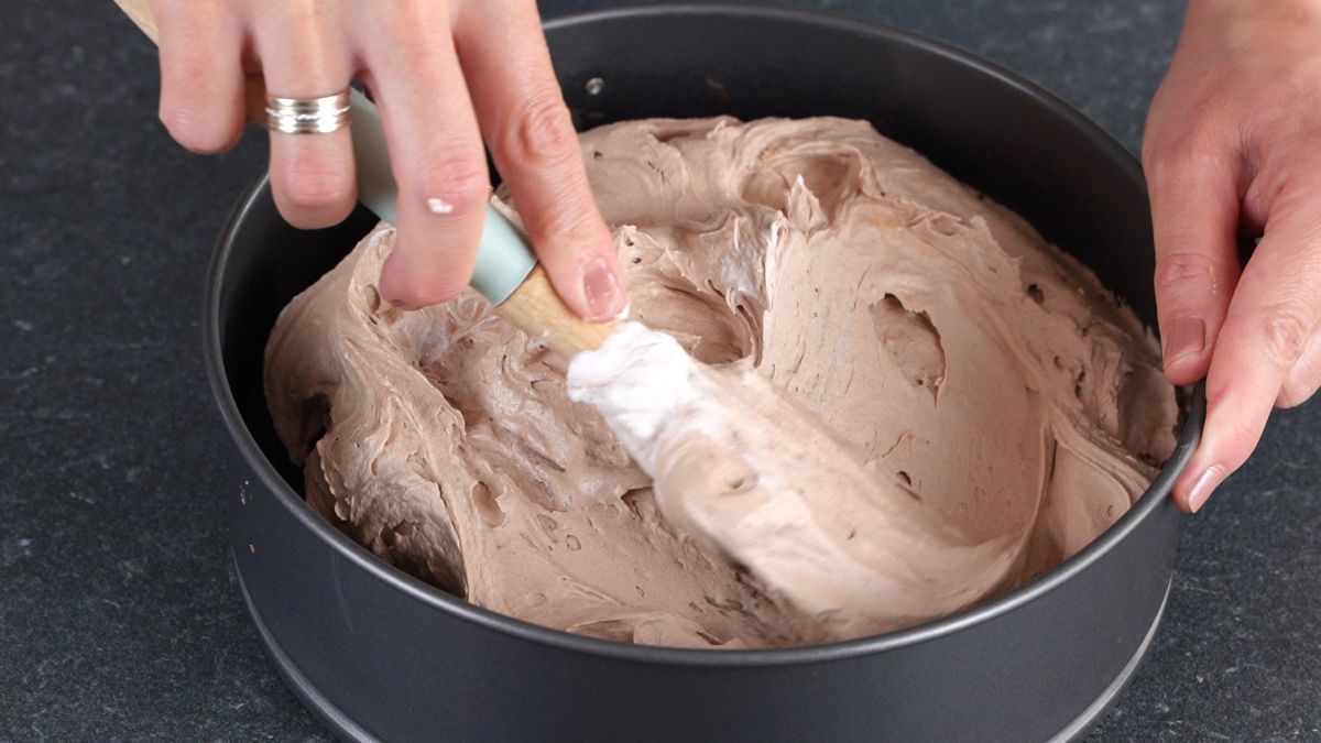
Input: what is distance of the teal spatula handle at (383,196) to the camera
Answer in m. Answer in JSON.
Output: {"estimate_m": 0.621}
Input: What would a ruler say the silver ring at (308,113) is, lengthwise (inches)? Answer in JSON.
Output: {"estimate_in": 0.8}
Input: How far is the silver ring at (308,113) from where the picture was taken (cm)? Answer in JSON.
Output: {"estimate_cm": 58.7}
